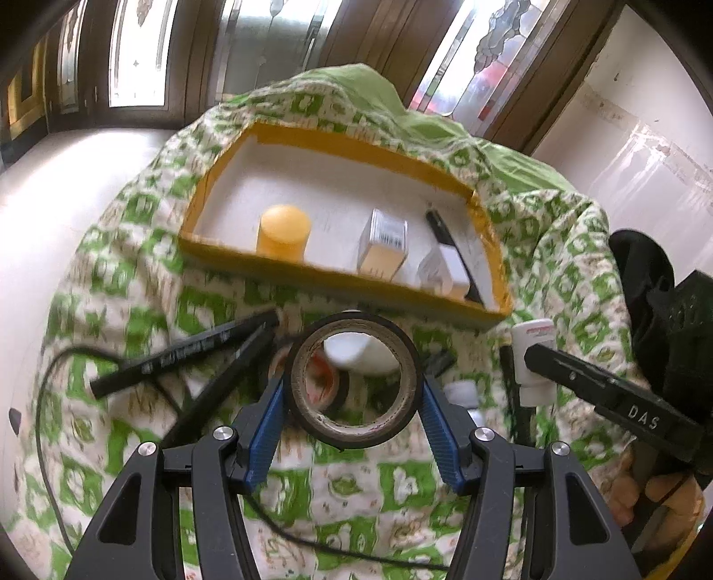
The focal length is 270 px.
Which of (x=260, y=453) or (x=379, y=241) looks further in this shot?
(x=379, y=241)

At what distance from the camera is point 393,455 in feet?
0.563

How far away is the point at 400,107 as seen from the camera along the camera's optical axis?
1.501ft

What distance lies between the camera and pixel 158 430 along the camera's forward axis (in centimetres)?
12.1

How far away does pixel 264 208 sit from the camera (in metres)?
0.238

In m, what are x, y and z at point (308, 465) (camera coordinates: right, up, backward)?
(-0.027, -0.099, -0.150)

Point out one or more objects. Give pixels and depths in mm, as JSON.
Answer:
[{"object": "black tape roll", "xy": [351, 379], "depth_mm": 195}, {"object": "green-and-white quilt", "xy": [134, 290], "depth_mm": 148}]

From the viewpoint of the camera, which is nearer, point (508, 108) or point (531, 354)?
point (531, 354)

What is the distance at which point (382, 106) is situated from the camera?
40.0cm

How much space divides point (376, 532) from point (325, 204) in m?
0.293

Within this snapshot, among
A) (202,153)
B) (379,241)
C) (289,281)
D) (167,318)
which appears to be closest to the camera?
(167,318)

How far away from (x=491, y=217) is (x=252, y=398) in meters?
0.380

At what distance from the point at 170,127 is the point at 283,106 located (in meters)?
1.322

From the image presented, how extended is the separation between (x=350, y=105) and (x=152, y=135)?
4.532 feet

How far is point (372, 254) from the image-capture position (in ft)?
0.725

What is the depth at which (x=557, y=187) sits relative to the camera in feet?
1.470

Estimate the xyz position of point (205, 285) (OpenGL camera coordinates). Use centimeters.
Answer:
(-10.8, 1.6, -18.1)

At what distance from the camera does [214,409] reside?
133 mm
